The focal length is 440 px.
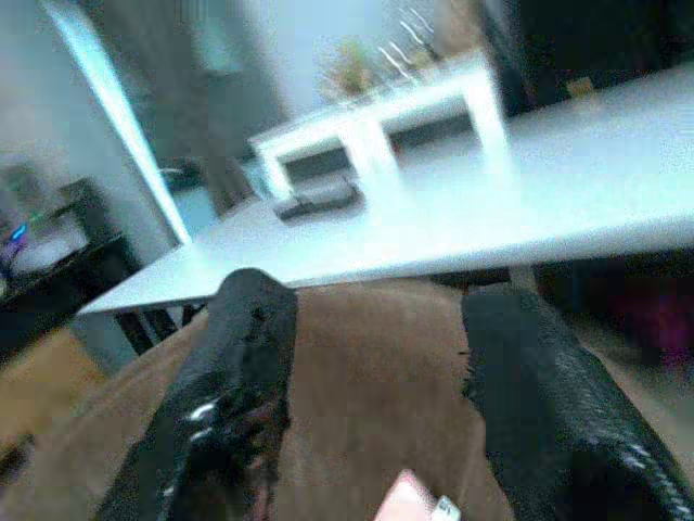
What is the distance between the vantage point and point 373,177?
1023mm

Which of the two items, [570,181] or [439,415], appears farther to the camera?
[570,181]

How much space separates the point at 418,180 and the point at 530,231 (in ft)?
1.22

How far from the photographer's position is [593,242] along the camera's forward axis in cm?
46.3

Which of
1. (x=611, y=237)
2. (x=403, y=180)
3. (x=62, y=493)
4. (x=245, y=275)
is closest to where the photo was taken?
(x=245, y=275)

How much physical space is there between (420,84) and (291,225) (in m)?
0.47

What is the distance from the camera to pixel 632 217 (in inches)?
18.71

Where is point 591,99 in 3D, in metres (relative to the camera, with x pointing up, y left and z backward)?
(0.345, -0.540, -0.968)

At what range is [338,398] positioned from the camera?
46.1cm

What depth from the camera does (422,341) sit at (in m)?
0.43

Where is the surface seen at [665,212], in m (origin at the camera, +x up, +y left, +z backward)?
(0.046, -0.337, -0.463)

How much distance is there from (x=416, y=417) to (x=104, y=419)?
0.44 m

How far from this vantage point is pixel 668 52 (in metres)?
0.93

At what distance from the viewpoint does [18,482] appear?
574 mm

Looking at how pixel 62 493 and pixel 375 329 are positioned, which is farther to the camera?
pixel 62 493

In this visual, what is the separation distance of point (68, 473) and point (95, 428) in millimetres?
59

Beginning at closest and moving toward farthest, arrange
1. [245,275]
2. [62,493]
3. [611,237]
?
[245,275], [611,237], [62,493]

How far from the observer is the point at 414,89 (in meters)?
1.06

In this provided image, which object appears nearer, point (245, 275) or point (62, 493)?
point (245, 275)

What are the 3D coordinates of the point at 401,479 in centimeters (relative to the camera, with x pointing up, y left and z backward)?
(-19.0, -4.7, -37.4)

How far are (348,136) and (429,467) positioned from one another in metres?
0.96

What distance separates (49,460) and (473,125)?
101.7 centimetres

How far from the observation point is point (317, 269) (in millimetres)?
649
